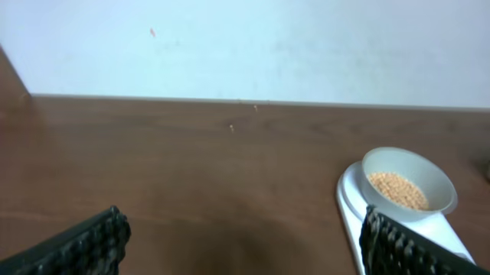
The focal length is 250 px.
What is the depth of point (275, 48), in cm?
55.8
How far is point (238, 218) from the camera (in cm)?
38.2
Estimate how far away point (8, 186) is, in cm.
41.3
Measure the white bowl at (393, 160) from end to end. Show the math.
Physical size ≈ 12.1 cm
Opposite edges: (360, 184), (452, 184)
Apparent size = 452 − 360 = 92 px
